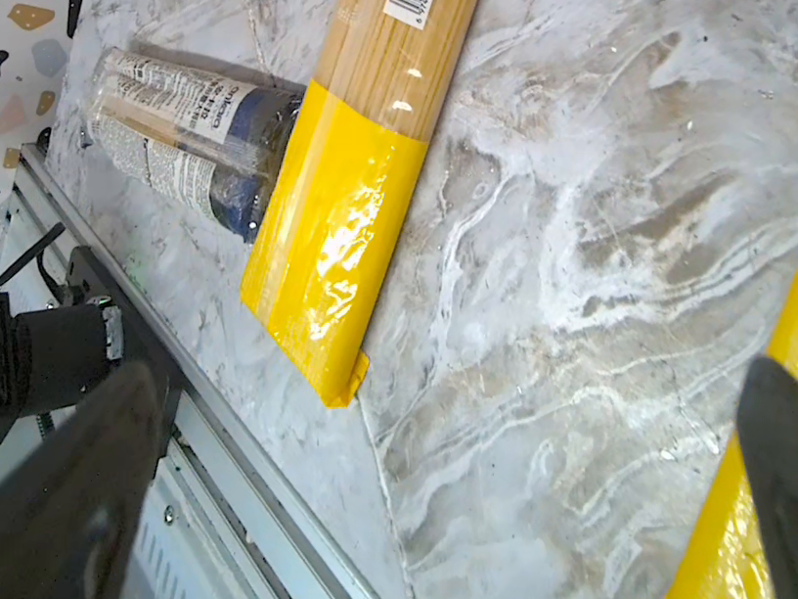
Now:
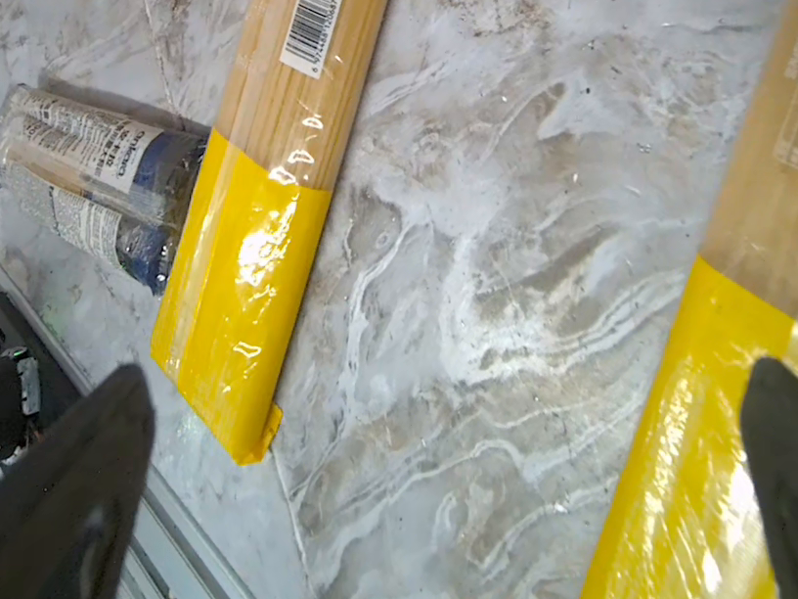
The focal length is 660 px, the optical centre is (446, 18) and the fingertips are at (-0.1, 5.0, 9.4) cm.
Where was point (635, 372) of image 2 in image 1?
[752, 318]
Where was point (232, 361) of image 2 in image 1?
[324, 305]
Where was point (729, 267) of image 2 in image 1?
out of view
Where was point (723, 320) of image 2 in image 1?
out of view
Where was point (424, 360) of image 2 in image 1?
[522, 308]
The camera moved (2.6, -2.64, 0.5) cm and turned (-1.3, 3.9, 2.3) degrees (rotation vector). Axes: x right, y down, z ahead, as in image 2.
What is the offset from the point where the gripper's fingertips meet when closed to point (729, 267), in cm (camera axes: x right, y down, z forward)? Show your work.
Match in image 1: out of view, so can't triangulate
Estimated depth ≈ 18.2 cm
Right of the camera ≈ 7.8 cm
Down from the camera ≈ 6.4 cm
Offset = (right, down, depth) - fingertips = (7.8, 6.4, 18.2) - (-0.1, 5.0, 9.4) = (7.9, 1.4, 8.8) cm
Between the fingers? no
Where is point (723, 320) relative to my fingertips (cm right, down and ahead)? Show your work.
Match in image 1: out of view, so can't triangulate
Estimated depth ≈ 18.2 cm
Right of the camera ≈ 7.6 cm
Down from the camera ≈ 7.8 cm
Offset = (right, down, depth) - fingertips = (7.6, 7.8, 18.2) - (-0.1, 5.0, 9.4) = (7.7, 2.8, 8.8) cm
Between the fingers? no
